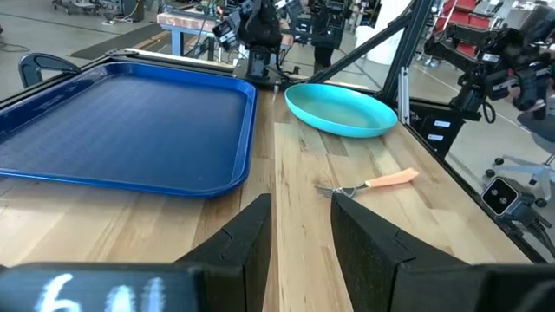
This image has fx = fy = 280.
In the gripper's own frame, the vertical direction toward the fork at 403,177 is down.
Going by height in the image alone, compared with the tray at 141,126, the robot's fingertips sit lower.
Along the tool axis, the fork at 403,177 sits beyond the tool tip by 31.7 cm.
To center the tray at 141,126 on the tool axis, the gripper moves 23.9 cm to the left and 5.3 cm down.
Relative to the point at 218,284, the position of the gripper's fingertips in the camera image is higher.
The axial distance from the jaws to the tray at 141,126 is 35.4 cm.
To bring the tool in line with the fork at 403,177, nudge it right.
